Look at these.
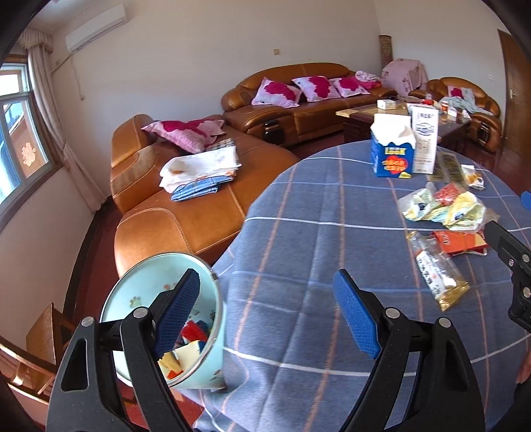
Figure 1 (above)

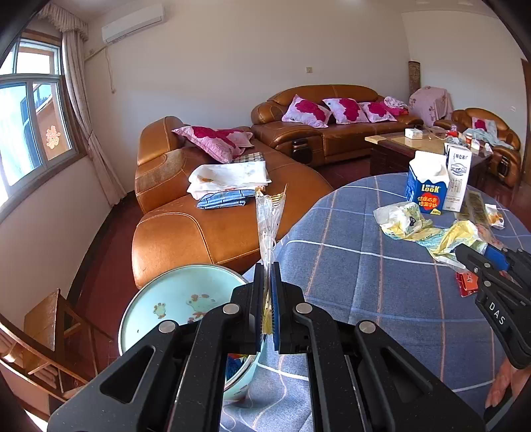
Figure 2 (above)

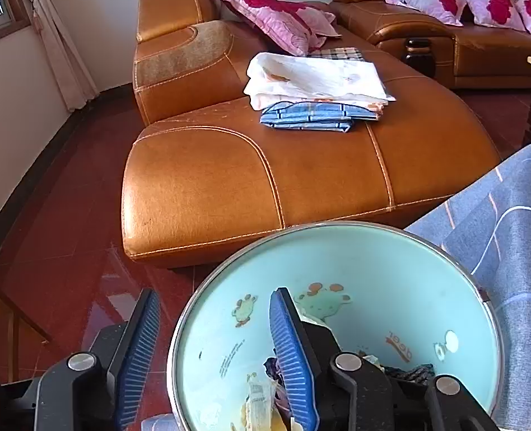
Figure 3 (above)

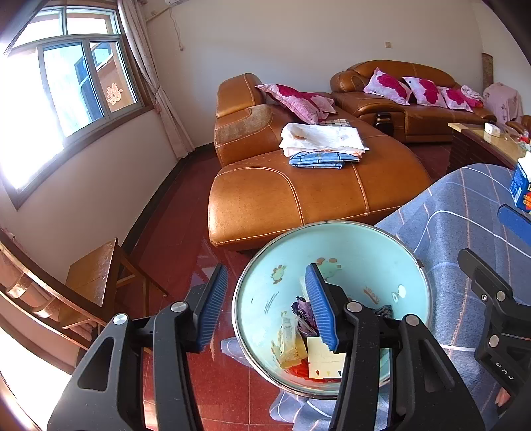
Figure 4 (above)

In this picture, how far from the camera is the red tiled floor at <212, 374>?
24.3 in
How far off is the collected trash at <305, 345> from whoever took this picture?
10.6 in
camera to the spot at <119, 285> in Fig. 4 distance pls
31.4 in
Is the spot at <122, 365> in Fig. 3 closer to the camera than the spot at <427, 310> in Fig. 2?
yes
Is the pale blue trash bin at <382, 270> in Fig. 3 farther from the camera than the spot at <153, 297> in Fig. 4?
no
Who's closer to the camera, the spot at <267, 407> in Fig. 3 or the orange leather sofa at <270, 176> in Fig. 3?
the spot at <267, 407> in Fig. 3
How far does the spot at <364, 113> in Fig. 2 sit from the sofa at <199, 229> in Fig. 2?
95.2 in
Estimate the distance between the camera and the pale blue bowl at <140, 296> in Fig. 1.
12.0 in
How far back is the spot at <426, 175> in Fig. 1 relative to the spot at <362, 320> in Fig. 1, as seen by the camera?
9.0 in
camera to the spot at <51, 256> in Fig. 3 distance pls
47.9 in
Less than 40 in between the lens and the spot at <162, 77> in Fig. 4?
no
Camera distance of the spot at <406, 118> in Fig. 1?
10.3 in
